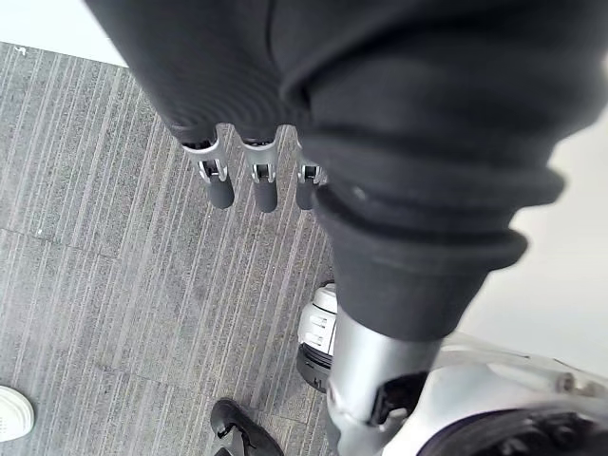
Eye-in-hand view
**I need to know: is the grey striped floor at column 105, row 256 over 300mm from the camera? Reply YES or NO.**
YES.

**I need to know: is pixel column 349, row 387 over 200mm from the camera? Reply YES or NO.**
NO.

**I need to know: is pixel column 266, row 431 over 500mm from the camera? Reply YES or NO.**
YES.

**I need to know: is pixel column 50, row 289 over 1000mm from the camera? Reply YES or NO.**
NO.

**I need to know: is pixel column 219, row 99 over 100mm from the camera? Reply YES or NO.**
NO.

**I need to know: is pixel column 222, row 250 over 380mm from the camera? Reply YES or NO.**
YES.

